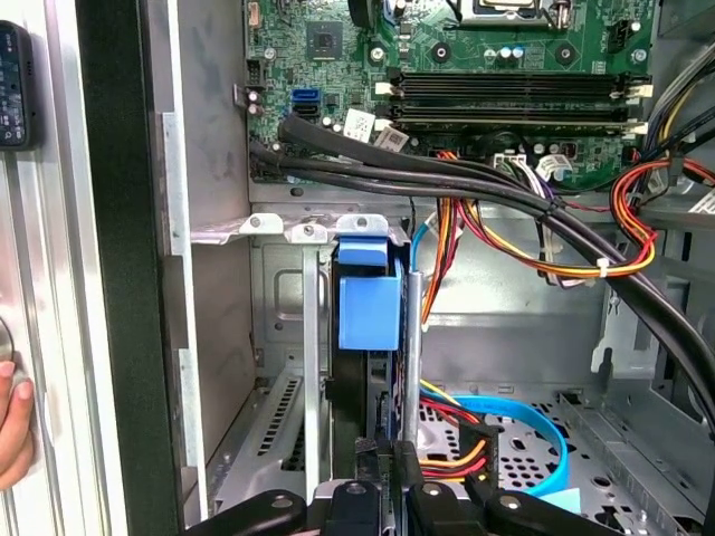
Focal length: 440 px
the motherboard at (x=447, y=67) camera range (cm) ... 27
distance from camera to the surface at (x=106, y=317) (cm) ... 14
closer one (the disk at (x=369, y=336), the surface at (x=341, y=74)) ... disk at (x=369, y=336)
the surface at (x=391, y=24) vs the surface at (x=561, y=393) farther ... surface at (x=561, y=393)
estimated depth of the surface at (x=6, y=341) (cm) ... 33
